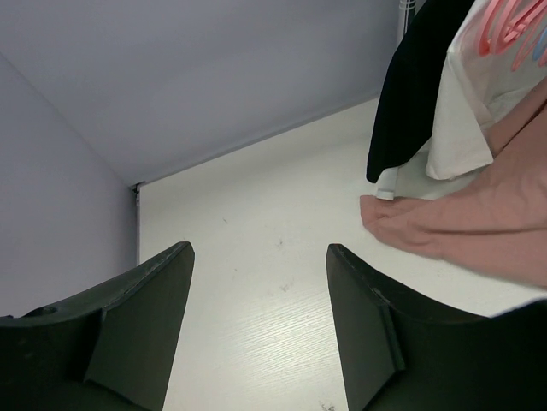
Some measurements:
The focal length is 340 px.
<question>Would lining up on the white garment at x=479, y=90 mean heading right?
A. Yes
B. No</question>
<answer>A. Yes</answer>
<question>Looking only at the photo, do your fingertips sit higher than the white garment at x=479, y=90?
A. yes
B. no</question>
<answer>B. no</answer>
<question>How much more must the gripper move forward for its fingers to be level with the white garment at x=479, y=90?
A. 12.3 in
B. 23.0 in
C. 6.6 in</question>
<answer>A. 12.3 in</answer>
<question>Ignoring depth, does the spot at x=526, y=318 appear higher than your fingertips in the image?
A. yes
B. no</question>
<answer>B. no</answer>
